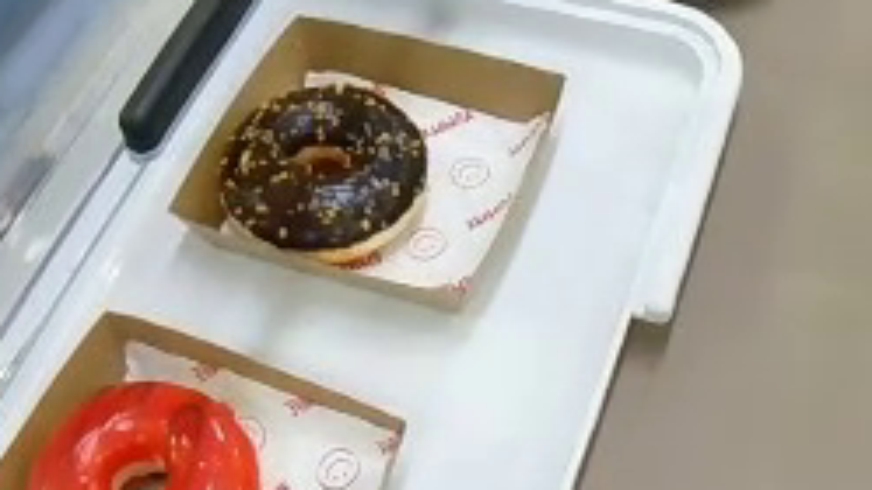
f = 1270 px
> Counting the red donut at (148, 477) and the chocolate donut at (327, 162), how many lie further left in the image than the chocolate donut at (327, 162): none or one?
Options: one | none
one
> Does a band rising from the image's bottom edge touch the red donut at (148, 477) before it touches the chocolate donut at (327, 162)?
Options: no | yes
yes
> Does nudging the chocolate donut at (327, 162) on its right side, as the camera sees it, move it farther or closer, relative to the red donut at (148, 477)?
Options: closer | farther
closer
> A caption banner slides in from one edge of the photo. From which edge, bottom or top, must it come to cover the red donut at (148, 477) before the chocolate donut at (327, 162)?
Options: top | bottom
bottom
